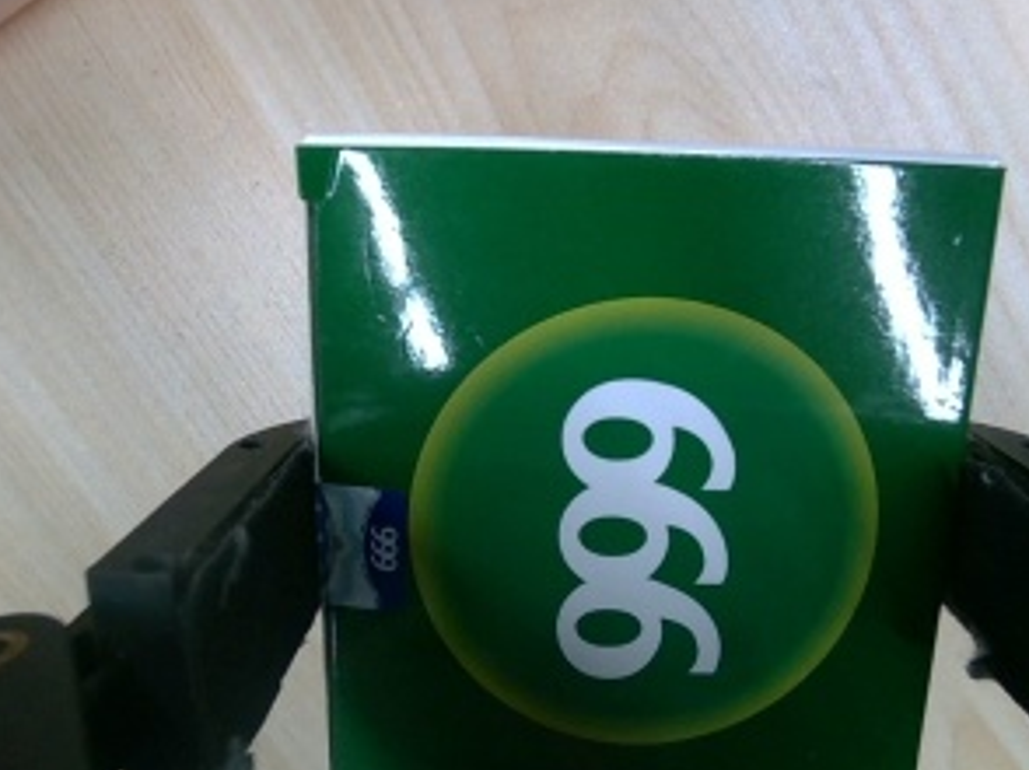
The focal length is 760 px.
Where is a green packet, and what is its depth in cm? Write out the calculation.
Position in the image: (645, 334)
Endpoints: (320, 481), (953, 481)
Apparent size = 953 − 320 = 633 px
True size ≈ 6.6 cm
Depth = focal length × true size / apparent size = 760 × 6.6 / 633 = 7.9 cm
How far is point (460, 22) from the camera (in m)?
0.15
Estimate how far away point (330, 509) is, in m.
0.08
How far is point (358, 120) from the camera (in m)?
0.15
